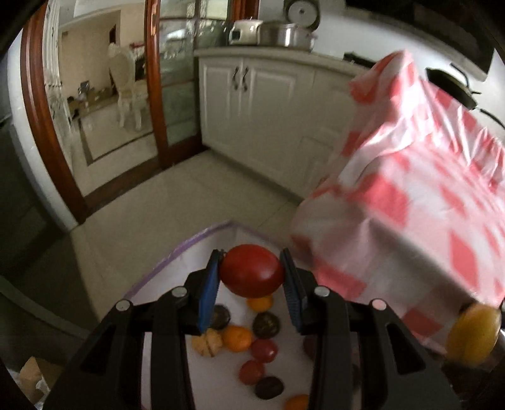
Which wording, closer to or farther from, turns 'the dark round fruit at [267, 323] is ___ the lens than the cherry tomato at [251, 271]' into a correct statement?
Farther from
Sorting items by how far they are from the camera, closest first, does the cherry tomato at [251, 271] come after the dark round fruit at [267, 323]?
No
